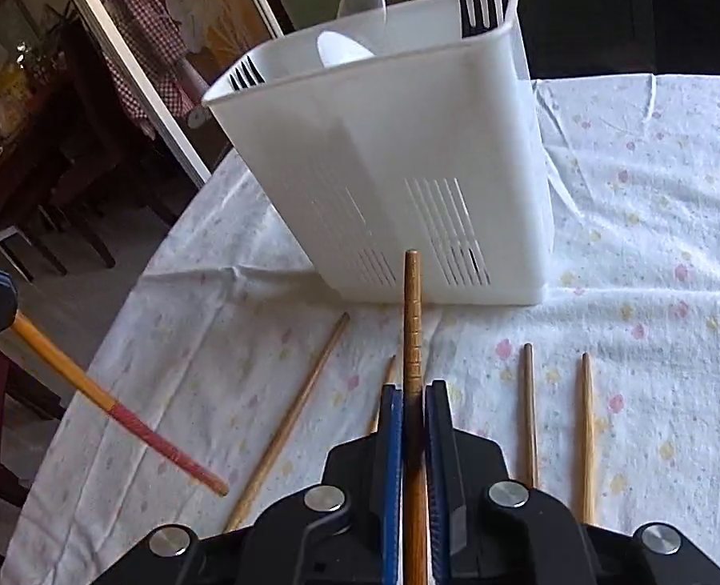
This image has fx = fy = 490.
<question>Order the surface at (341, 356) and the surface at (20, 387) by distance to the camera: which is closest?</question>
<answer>surface at (341, 356)</answer>
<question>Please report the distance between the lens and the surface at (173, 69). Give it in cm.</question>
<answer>117.4</answer>
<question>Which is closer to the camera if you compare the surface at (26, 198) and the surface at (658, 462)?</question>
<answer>surface at (658, 462)</answer>
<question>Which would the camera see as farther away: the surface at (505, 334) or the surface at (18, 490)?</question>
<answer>surface at (18, 490)</answer>
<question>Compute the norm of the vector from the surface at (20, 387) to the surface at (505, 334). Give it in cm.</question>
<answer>170.7</answer>
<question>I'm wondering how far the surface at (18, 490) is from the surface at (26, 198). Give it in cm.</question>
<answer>149.1</answer>
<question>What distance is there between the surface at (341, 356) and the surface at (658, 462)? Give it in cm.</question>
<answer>18.7</answer>
